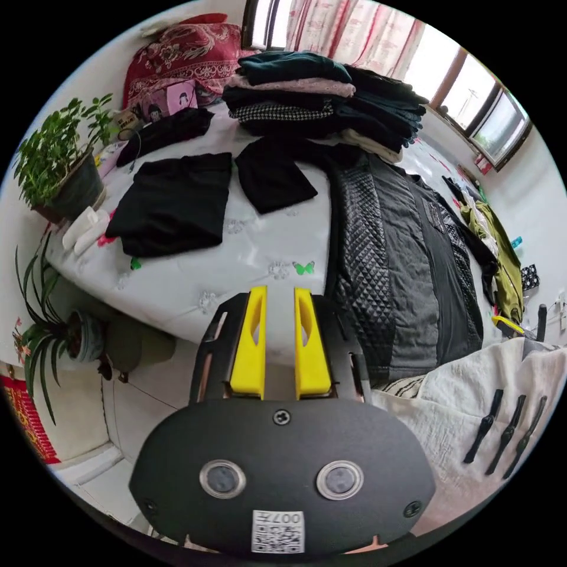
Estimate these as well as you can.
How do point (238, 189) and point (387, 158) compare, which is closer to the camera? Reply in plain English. It looks like point (238, 189) is nearer.
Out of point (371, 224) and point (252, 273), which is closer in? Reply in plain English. It's point (252, 273).
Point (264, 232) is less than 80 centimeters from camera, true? yes
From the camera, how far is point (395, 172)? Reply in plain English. The camera is 46.5 centimeters from point (395, 172).
